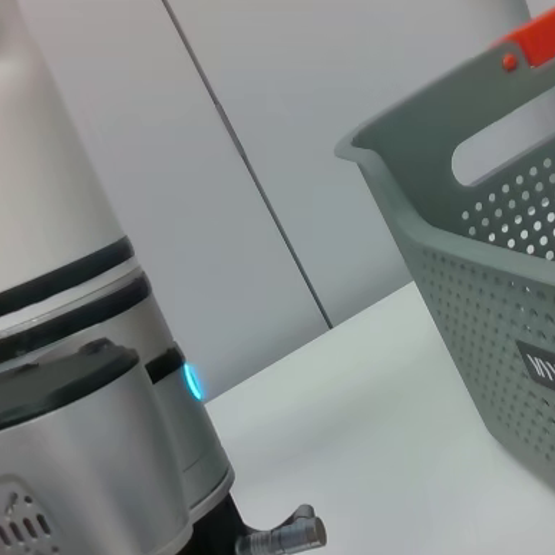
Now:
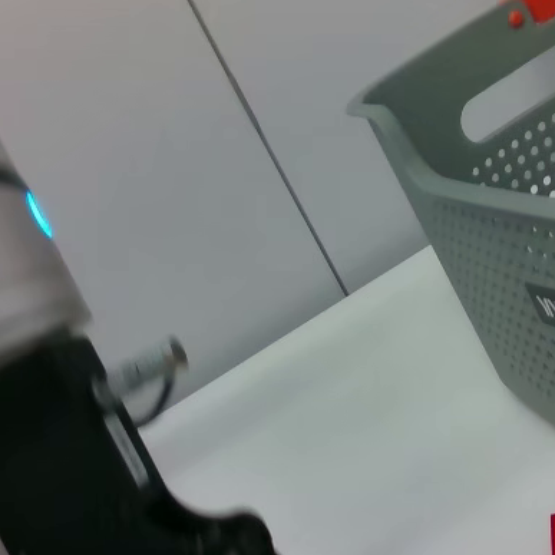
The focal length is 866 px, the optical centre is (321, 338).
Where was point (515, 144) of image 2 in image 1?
[506, 188]
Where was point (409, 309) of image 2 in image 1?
[394, 347]
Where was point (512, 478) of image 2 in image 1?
[497, 535]
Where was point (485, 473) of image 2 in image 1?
[469, 529]
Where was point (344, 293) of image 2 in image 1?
[329, 326]
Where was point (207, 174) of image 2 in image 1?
[191, 203]
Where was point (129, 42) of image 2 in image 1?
[115, 68]
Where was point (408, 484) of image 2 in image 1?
[389, 536]
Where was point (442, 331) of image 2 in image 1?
[427, 373]
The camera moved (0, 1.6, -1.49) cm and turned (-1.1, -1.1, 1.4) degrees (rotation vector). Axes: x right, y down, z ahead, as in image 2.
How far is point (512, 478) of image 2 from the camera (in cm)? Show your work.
In image 1: (497, 535)
Lens distortion: small
With the camera's turn undone = (497, 535) rotated by (1.1, 1.1, -1.4) degrees = (518, 514)
Disparity in y = 514 − 478 = 36 px
Pixels from centre = 514 − 338 = 176 px
Depth = (focal length × move down − pixels from centre × move ahead) ÷ disparity = (866 × 1.6 − 176 × (-1.49)) ÷ 36 = (1385.6 − (-262.24)) ÷ 36 = 1647.84 ÷ 36 = 45.8 cm
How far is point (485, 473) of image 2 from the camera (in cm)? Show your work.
In image 1: (469, 529)
Lens distortion: small
With the camera's turn undone = (469, 529) rotated by (1.1, 1.1, -1.4) degrees = (490, 508)
Disparity in y = 508 − 473 = 35 px
Pixels from centre = 508 − 338 = 170 px
Depth = (focal length × move down − pixels from centre × move ahead) ÷ disparity = (866 × 1.6 − 170 × (-1.49)) ÷ 35 = (1385.6 − (-253.3)) ÷ 35 = 1638.9 ÷ 35 = 46.8 cm
